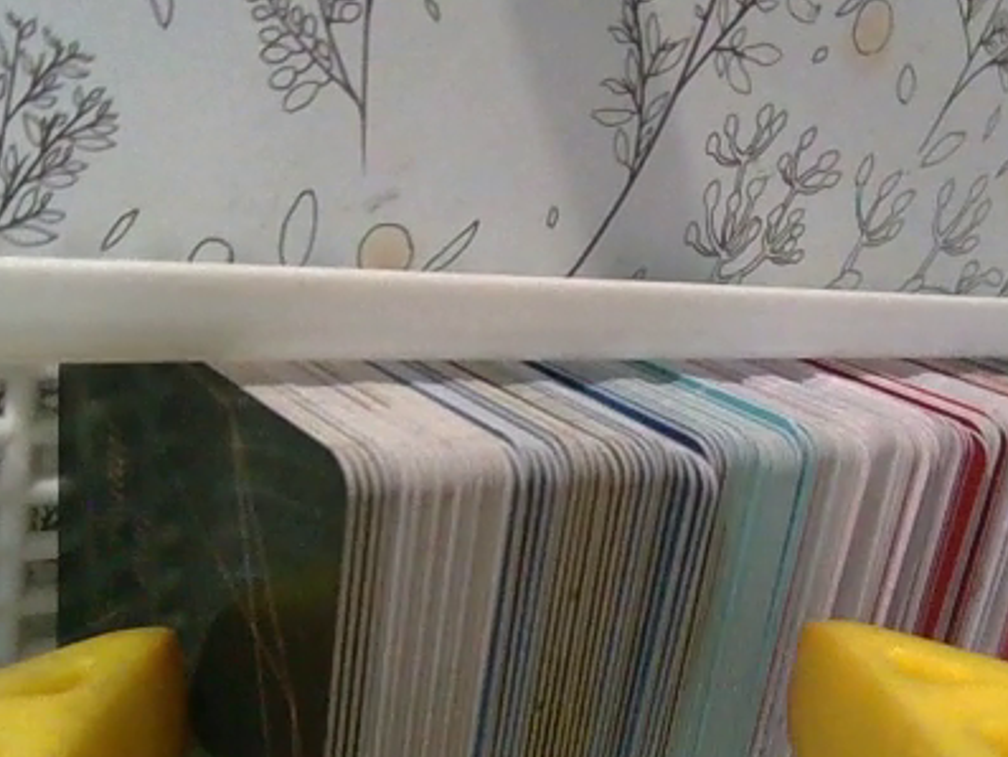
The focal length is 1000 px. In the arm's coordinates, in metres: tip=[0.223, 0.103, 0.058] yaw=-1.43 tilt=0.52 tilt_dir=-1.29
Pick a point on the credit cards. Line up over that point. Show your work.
Credit cards: at (676, 575)
Going straight down, the gripper lands at: (492, 674)
Error right in the image ≈ 0.015 m
Error up in the image ≈ 0.011 m
Image right, in the arm's axes = (cos(yaw), sin(yaw)) = (cos(-1.43), sin(-1.43)) = (0.140, -0.990)
Image up, in the arm's axes = (-sin(yaw), cos(yaw)) = (0.990, 0.140)
Move = error right · image right + error up · image up = 0.015 · (0.140, -0.990) + 0.011 · (0.990, 0.140) = (0.013, -0.013) m
Target = tip + move = (0.223, 0.103) + (0.013, -0.013) = (0.236, 0.090) m
Length of the move = √(0.013² + (-0.013)²) = 0.018 m
Lined up before moving (within 0.02 m)? 0.018 < 0.02, so yes
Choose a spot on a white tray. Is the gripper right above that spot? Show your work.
White tray: at (420, 311)
Going straight down, the gripper lands at: (492, 674)
Error right in the image ≈ -0.001 m
Error up in the image ≈ 0.035 m
Image right, in the arm's axes = (cos(yaw), sin(yaw)) = (cos(-1.43), sin(-1.43)) = (0.140, -0.990)
Image up, in the arm's axes = (-sin(yaw), cos(yaw)) = (0.990, 0.140)
Move = error right · image right + error up · image up = -0.001 · (0.140, -0.990) + 0.035 · (0.990, 0.140) = (0.035, 0.006) m
Target = tip + move = (0.223, 0.103) + (0.035, 0.006) = (0.258, 0.109) m
Length of the move = √(0.035² + 0.006²) = 0.036 m
Lined up (within 0.02 m)? 0.036 ≥ 0.02, so no
